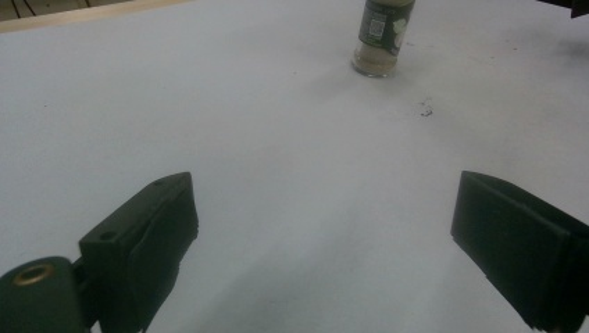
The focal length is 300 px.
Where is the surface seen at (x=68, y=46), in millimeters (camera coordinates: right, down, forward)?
(-204, -109, 270)

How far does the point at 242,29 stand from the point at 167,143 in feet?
0.609

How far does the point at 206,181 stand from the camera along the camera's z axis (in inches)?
6.78

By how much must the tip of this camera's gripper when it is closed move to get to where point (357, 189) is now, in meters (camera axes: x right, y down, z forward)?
(0.027, 0.006, 0.062)

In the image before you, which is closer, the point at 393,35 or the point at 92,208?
the point at 92,208

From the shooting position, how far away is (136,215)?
0.218 ft

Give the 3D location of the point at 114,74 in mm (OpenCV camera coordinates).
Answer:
(-146, -75, 243)

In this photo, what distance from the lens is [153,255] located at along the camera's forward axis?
68 mm

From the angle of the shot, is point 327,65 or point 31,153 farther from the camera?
point 327,65

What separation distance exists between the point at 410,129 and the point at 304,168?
90 mm

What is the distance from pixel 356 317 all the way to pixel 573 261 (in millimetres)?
86

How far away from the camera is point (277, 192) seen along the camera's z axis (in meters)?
0.170

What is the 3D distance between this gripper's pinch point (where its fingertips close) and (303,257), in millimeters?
47

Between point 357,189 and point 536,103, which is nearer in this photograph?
point 357,189

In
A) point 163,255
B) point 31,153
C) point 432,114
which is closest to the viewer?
point 163,255

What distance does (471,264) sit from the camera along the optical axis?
0.483ft

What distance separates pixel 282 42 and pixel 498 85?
0.208 metres

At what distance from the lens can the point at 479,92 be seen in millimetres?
265

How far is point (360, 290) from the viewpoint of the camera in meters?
0.134

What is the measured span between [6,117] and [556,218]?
0.284 meters

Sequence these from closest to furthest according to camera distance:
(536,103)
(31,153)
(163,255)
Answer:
(163,255) < (31,153) < (536,103)

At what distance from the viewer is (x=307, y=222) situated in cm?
15.8

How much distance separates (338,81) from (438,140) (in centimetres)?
9.7

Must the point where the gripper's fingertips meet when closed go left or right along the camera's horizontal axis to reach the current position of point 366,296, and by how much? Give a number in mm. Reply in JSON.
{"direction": "right", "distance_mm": 22}

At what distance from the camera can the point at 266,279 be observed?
135 mm

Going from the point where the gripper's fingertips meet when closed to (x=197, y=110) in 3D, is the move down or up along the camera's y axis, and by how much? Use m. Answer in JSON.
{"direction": "up", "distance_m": 0.048}

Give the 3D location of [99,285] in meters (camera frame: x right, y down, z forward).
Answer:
(-0.039, 0.024, 0.059)
